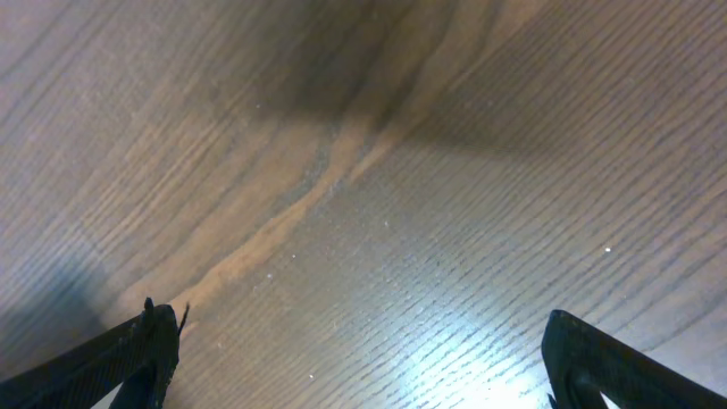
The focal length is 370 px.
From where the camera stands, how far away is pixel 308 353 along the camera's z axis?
0.227 m

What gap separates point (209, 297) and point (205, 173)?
0.264 feet

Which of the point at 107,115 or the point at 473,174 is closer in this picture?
the point at 473,174

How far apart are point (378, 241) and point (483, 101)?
0.094 m

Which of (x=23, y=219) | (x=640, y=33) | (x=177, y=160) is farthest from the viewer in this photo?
(x=23, y=219)

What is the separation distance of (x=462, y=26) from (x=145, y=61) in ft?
0.653

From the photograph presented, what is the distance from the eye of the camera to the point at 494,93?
191mm

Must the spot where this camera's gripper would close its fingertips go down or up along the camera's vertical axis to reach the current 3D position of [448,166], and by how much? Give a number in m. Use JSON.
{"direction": "up", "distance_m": 0.055}

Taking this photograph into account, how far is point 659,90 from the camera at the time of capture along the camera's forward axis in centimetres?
17.4

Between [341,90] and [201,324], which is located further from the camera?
[201,324]

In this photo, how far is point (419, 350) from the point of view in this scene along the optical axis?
0.691 feet

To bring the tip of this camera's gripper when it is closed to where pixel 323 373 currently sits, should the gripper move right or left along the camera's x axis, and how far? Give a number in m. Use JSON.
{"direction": "left", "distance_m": 0.022}

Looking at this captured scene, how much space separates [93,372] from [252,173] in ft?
0.551

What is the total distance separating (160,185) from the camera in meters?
0.242

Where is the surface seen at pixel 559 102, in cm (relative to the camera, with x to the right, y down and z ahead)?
(10.1, -5.0, 18.5)

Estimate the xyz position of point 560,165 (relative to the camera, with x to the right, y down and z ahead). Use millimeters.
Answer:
(102, -19, 187)

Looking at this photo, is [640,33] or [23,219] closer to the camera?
[640,33]

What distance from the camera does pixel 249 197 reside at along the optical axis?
22.8 cm

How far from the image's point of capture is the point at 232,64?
0.224 m

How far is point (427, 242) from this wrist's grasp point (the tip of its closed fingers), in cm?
11.7

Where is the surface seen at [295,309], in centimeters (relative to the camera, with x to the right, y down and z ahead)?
(-3.9, 6.6, 22.6)

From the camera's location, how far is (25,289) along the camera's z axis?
10.88 inches

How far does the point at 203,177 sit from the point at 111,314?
12.5 cm

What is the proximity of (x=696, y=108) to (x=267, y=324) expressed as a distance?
10.05 inches

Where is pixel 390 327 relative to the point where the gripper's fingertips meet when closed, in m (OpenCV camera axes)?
(0.018, 0.038, 0.119)

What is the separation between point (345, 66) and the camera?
208mm

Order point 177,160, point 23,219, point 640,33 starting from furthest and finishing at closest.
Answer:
point 23,219, point 177,160, point 640,33
